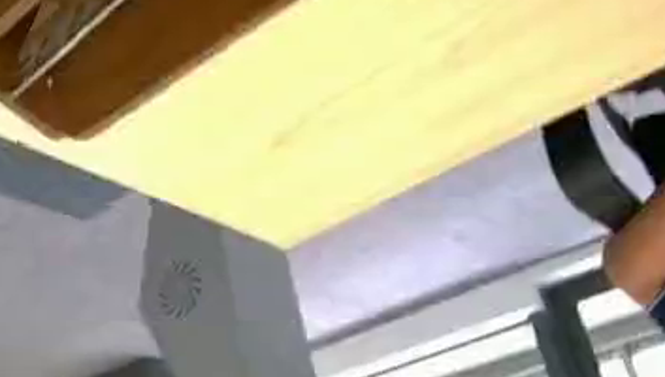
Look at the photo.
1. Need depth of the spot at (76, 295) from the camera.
The camera is 2.49 meters from the spot at (76, 295).
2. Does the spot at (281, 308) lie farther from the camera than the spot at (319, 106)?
yes
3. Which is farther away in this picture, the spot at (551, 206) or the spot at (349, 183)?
Looks like the spot at (551, 206).
